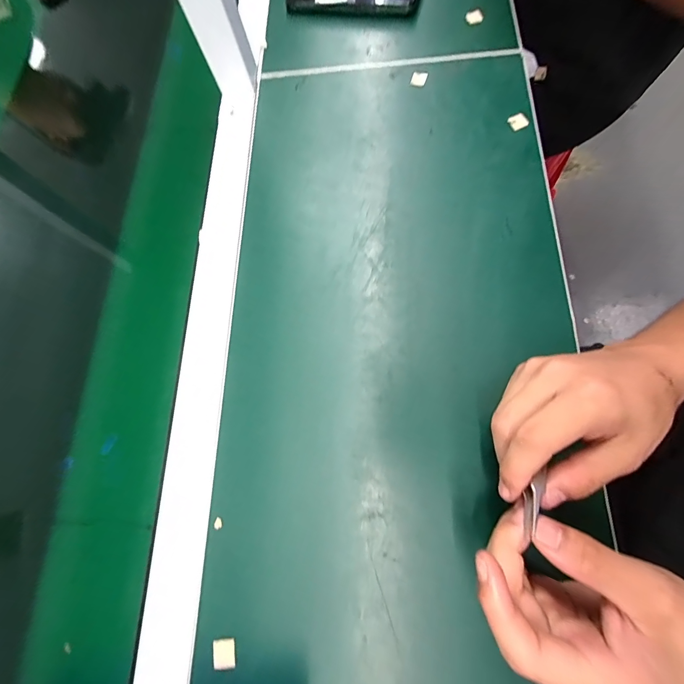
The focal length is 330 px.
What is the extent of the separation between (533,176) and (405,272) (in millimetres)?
159

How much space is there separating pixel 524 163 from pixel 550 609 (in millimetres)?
360

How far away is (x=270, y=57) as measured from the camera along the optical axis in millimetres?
410

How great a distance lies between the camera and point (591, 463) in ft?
0.638

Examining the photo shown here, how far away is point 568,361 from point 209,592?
300 millimetres

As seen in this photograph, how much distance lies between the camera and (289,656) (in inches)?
9.37

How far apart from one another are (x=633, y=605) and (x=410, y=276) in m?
0.251

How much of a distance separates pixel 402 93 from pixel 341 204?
0.512 feet

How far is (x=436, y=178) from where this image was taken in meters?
0.332

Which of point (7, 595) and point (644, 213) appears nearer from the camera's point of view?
point (7, 595)

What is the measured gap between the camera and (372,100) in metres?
0.366

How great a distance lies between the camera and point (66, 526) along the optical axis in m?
0.276

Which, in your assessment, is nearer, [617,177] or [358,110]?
[358,110]

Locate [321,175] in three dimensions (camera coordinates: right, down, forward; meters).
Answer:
(-0.021, -0.176, 0.347)

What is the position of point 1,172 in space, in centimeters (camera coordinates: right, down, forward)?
(-53.1, -26.5, 51.5)

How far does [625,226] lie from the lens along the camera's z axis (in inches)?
61.69

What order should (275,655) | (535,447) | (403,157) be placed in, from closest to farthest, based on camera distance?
1. (535,447)
2. (275,655)
3. (403,157)

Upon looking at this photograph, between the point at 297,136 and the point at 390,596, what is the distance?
1.440ft

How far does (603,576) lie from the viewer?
16.7 centimetres

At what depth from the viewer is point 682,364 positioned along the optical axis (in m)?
0.222

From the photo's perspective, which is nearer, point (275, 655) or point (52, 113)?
point (275, 655)

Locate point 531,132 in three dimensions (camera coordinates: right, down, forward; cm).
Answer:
(19.2, -21.2, 33.4)

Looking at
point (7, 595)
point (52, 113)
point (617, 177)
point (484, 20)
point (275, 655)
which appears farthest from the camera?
point (617, 177)
